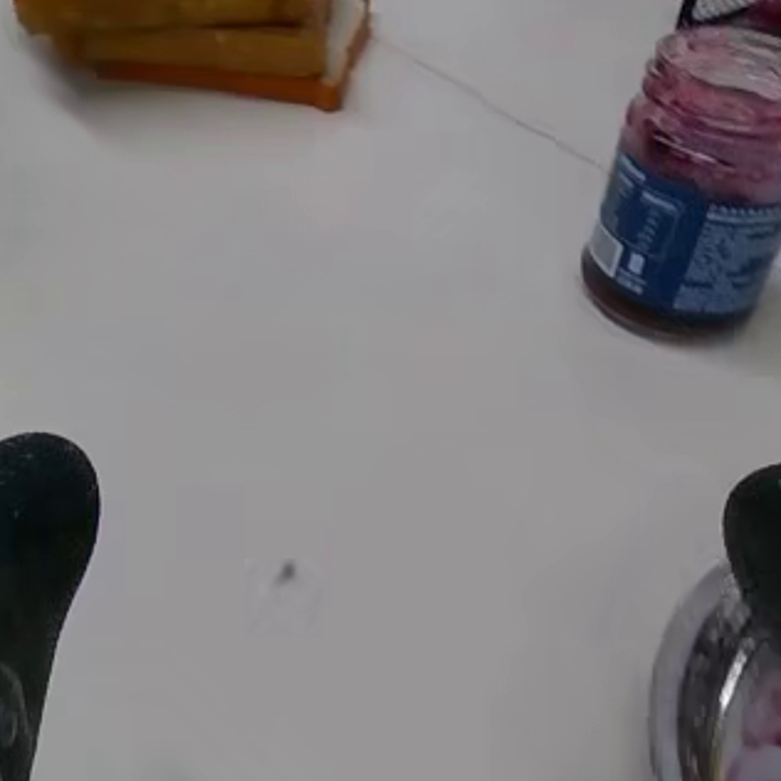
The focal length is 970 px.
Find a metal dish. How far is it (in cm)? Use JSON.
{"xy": [715, 656], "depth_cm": 20.1}
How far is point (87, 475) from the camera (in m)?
0.10
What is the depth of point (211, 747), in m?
0.20
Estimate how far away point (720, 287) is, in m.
0.29
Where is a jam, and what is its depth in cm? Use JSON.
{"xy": [732, 112], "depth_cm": 26.0}
